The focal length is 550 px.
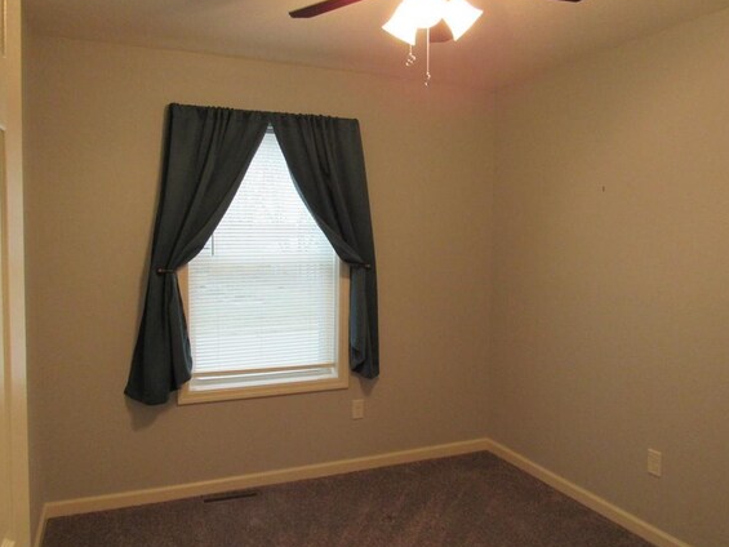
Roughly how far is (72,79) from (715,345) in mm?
3365

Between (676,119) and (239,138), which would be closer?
(676,119)

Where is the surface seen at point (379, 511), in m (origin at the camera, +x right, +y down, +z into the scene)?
(0.09, 1.31, 3.05)

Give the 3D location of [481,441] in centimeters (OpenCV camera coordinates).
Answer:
(84, 121, 396)

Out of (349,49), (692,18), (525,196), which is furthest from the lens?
(525,196)

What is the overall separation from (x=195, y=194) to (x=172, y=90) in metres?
0.58

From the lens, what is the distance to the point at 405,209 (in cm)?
363

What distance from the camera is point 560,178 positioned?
3.27 meters

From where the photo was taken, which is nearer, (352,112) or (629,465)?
(629,465)

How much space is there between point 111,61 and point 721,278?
10.4 feet

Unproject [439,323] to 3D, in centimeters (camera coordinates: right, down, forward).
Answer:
(51, 34, 378)

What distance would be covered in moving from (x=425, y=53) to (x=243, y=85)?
1051mm

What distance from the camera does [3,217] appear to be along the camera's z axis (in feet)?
2.79

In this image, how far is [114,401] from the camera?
10.0ft

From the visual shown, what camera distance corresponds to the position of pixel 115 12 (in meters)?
2.51

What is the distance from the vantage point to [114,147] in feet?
9.74

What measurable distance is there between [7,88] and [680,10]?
8.58 feet

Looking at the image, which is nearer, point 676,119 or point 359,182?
point 676,119

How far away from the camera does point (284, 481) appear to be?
340 cm

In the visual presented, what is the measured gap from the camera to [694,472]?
100 inches

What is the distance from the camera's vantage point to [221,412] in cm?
327

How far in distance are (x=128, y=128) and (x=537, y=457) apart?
123 inches

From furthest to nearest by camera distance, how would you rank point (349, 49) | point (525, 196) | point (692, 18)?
point (525, 196) > point (349, 49) > point (692, 18)
